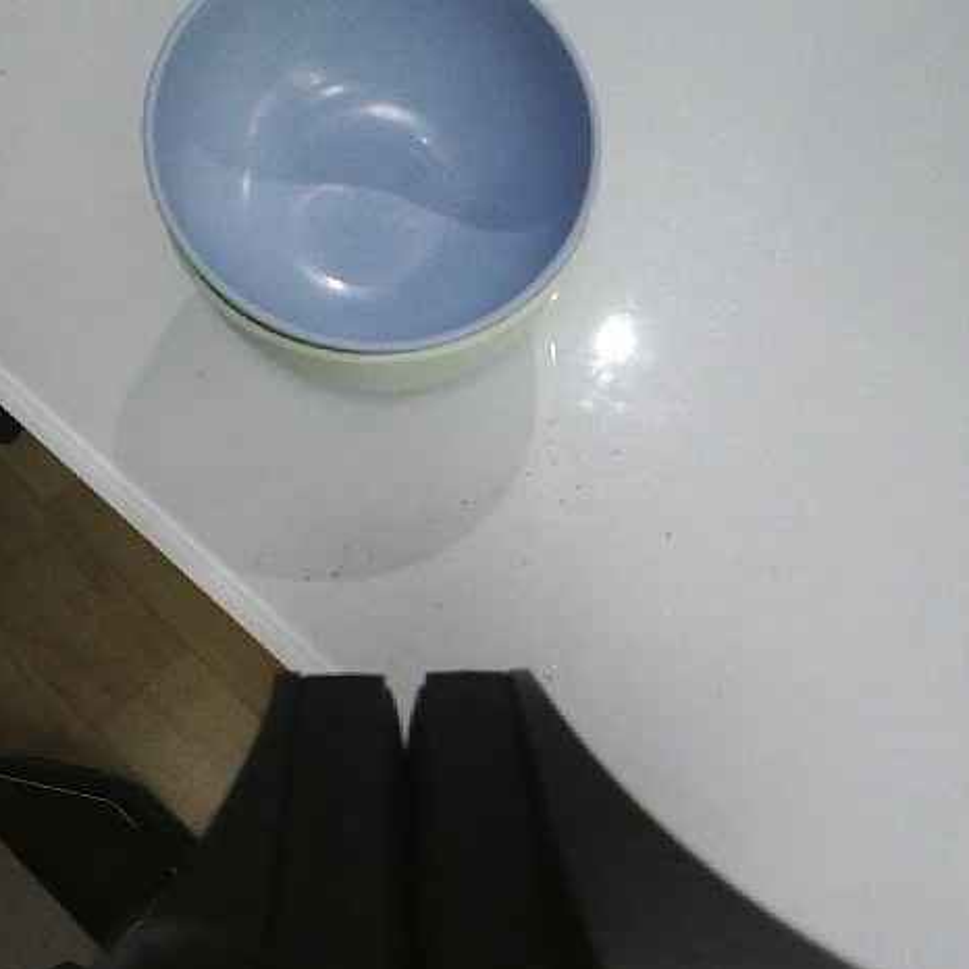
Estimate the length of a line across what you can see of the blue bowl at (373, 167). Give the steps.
Real size ≈ 13.1 cm
Edges: (150, 176), (593, 176)
Size in the image = 593 − 150 = 443 px
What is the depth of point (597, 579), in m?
0.32
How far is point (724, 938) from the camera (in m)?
0.07
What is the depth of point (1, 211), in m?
0.39
